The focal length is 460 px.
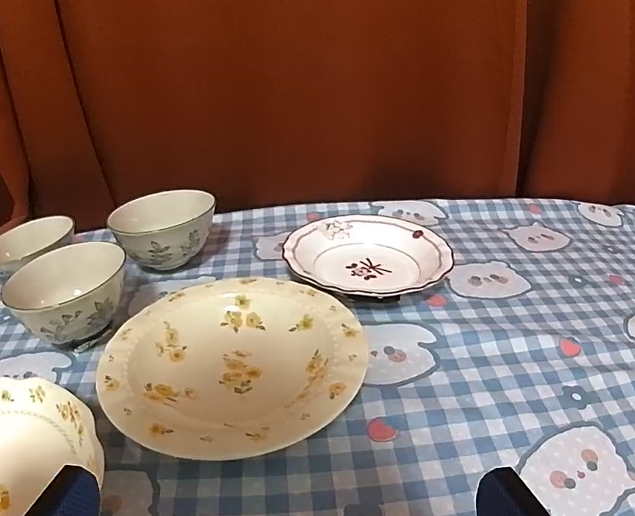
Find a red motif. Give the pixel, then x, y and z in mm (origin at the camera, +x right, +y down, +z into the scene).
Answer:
[368, 267], at (54, 10, 488)

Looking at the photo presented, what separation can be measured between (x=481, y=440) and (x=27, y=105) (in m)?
0.633

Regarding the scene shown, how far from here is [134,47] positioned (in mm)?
505

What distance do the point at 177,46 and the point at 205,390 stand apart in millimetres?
429

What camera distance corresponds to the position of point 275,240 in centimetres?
56.6

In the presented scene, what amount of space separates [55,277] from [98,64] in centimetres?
29.2

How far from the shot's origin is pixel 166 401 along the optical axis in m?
0.307

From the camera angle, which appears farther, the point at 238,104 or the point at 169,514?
the point at 238,104

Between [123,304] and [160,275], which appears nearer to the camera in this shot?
[123,304]

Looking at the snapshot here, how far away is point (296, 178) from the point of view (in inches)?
25.21

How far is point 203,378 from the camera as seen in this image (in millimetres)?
337

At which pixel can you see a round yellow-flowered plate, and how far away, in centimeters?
(232, 367), 35.0 centimeters

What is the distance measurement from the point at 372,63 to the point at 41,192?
1.600ft

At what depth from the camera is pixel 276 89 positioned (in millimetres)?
570

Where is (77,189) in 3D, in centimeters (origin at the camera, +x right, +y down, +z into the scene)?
(-33.6, -10.9, 58.2)

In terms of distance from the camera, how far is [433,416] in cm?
30.7

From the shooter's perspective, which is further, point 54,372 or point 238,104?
point 238,104

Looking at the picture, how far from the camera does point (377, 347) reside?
14.91 inches

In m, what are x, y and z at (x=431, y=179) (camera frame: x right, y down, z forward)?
(0.168, -0.120, 0.658)
